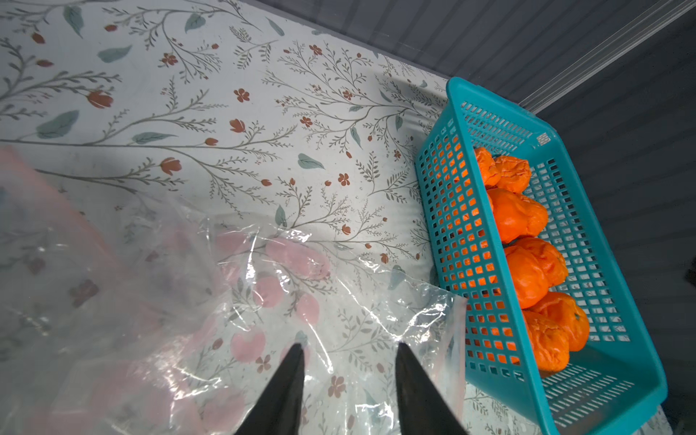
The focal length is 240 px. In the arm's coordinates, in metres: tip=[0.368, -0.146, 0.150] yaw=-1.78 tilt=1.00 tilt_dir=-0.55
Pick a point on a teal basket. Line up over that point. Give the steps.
Teal basket: at (501, 106)
Going straight down, the gripper lands at: (274, 348)
Gap right in the picture ≈ 0.245 m
Gap up in the picture ≈ 0.274 m
Picture right, in the arm's axes = (cos(yaw), sin(yaw)) = (cos(-1.78), sin(-1.78)) = (-0.208, -0.978)
Picture up, in the arm's axes = (-sin(yaw), cos(yaw)) = (0.978, -0.208)
Move = gap right × picture right + gap up × picture up = 0.245 × (-0.208, -0.978) + 0.274 × (0.978, -0.208) = (0.217, -0.297) m
Goal = tip + move = (0.368, -0.146) + (0.217, -0.297) = (0.585, -0.443) m
Length of the move = √(0.217² + (-0.297)²) = 0.368 m
Lined up already (within 0.02 m)? 0.368 ≥ 0.02, so no
